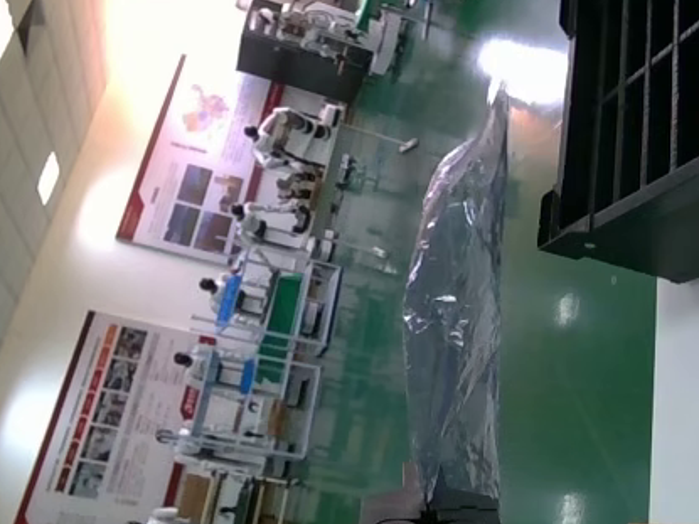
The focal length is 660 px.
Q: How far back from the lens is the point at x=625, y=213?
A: approx. 0.52 m
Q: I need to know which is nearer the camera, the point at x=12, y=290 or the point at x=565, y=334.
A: the point at x=565, y=334
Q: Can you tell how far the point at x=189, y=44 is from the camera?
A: approx. 9.04 m
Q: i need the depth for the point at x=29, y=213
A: approx. 7.41 m
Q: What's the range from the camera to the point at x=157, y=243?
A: approx. 8.36 m
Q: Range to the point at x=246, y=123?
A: approx. 8.93 m
